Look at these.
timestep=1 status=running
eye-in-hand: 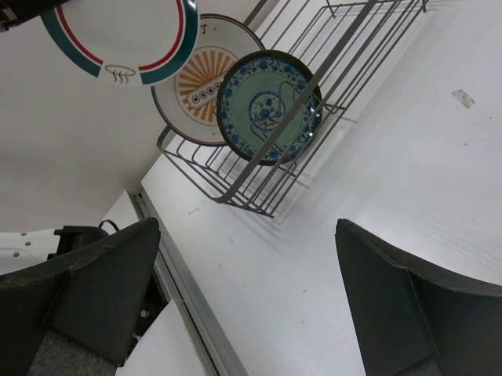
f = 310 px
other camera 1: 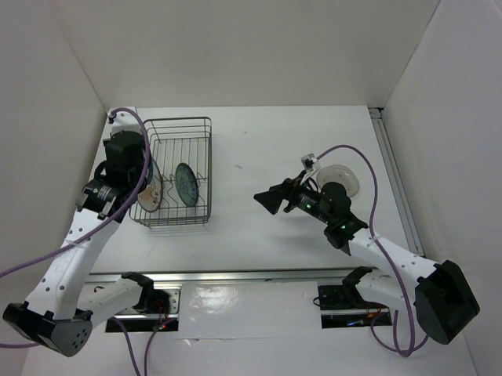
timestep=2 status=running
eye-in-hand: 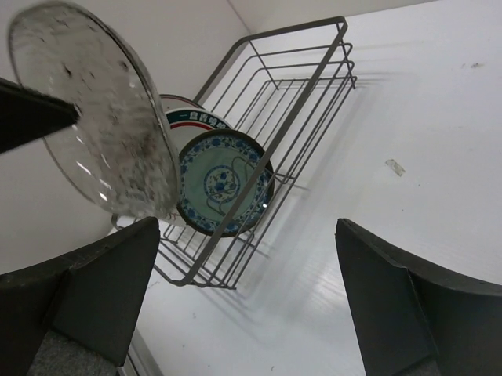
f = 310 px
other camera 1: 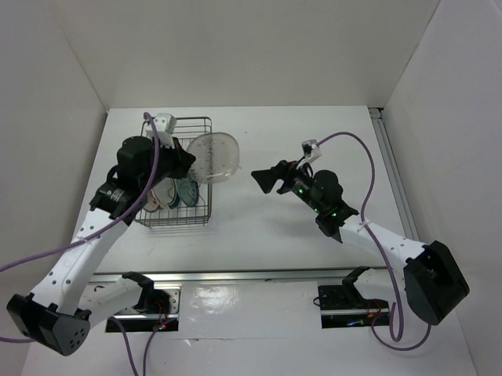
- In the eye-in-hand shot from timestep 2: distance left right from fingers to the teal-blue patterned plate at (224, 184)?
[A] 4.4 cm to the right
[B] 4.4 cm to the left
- B
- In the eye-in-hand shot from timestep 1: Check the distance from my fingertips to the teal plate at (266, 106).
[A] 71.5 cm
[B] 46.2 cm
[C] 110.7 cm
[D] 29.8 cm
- D
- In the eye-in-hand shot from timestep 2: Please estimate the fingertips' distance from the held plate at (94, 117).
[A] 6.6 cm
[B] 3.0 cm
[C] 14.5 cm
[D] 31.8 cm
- C
